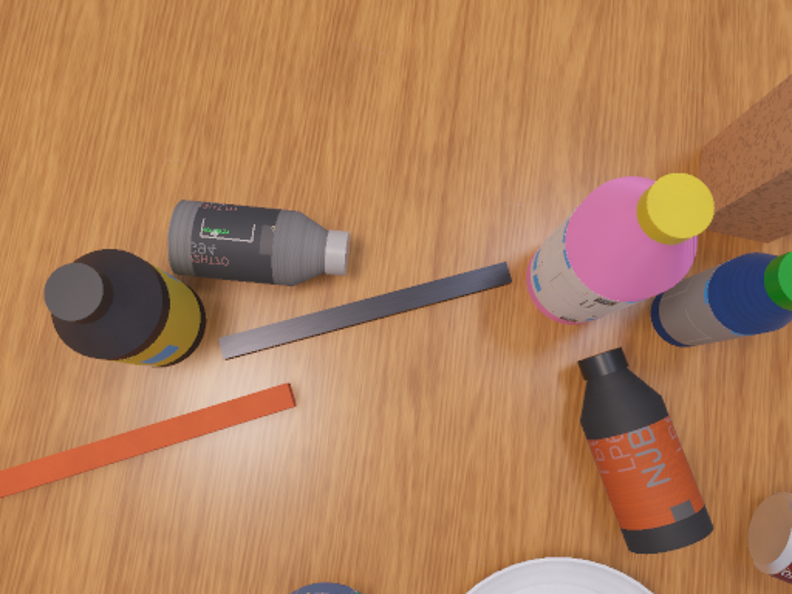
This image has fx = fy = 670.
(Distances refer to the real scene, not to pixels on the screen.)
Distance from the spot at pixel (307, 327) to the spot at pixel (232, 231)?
0.082 m

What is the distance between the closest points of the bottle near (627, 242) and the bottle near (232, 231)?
0.126 m

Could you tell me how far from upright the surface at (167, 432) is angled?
90 degrees

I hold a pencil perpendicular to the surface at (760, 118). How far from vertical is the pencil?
90 degrees

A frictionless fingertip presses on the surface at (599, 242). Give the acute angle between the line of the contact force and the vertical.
62 degrees

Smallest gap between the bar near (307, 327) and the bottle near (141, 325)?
0.013 m

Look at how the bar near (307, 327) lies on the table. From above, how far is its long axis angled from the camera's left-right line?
15 degrees

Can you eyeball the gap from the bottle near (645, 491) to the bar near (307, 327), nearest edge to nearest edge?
0.069 m

